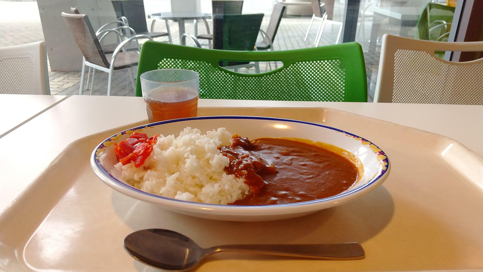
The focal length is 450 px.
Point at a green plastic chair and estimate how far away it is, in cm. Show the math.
Position in the image: (269, 85)
Opposite edges: (139, 64), (365, 79)
Size in the image = √((365 - 139)² + (79 - 64)²) = 226 px
True size ≈ 42.1 cm
Distance = focal length × true size / size in the image = 450 × 42.1 / 226 = 83.8 cm
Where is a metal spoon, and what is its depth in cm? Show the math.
Position in the image: (191, 253)
Opposite edges: (124, 246), (363, 251)
Size in the image = √((363 - 124)² + (251 - 246)²) = 239 px
True size ≈ 17.7 cm
Distance = focal length × true size / size in the image = 450 × 17.7 / 239 = 33.3 cm
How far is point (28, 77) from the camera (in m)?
0.881
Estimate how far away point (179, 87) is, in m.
0.545
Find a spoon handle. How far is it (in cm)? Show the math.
Position in the image: (301, 249)
Opposite edges: (209, 248), (362, 251)
Size in the image = √((362 - 209)² + (251 - 248)²) = 153 px
True size ≈ 11.4 cm
Distance = focal length × true size / size in the image = 450 × 11.4 / 153 = 33.5 cm
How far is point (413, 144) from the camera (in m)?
0.532
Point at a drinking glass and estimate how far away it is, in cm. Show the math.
Position in the image: (170, 94)
Opposite edges: (142, 94), (199, 93)
Size in the image = √((199 - 142)² + (94 - 93)²) = 57 px
True size ≈ 6.9 cm
Distance = focal length × true size / size in the image = 450 × 6.9 / 57 = 54.5 cm
